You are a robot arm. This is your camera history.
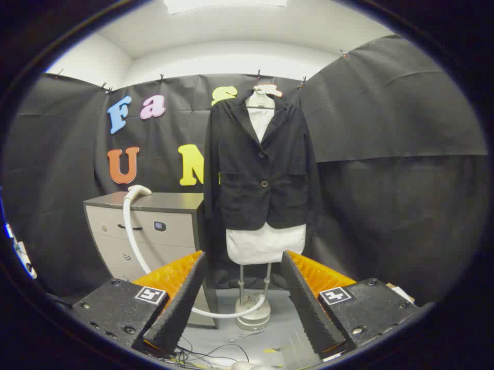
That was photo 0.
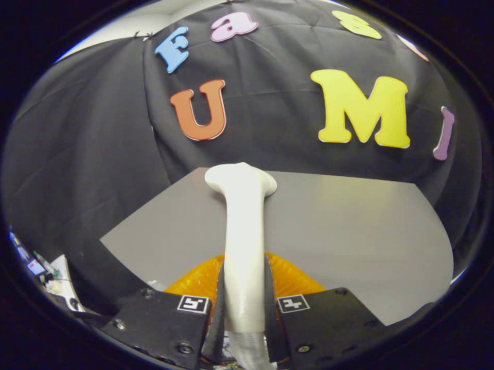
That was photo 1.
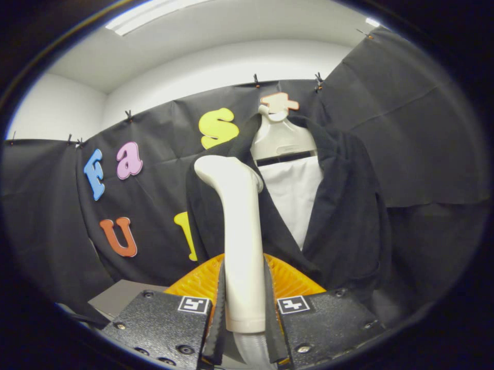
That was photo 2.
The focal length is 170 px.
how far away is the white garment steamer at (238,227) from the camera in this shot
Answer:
~128 millimetres
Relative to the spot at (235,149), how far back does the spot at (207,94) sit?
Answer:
~478 millimetres
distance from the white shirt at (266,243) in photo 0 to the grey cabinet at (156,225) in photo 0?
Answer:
~396 millimetres
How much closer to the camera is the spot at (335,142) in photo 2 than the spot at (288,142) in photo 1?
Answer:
253 millimetres
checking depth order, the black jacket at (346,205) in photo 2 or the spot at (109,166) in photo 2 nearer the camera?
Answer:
the black jacket at (346,205) in photo 2
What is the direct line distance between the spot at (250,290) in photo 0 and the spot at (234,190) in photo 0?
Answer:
~1056 millimetres
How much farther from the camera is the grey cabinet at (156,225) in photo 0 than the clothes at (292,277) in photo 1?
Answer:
385 millimetres
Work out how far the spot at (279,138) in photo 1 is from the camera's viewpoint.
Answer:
~558 millimetres
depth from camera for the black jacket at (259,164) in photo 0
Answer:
~590 millimetres
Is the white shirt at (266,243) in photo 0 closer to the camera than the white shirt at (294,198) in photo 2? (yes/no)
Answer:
no
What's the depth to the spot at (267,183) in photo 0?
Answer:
~585 millimetres
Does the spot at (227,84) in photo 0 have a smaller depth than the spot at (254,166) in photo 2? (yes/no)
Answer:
no
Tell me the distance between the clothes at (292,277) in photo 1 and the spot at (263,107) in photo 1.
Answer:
~561 millimetres
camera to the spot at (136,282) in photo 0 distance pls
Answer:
~75 millimetres
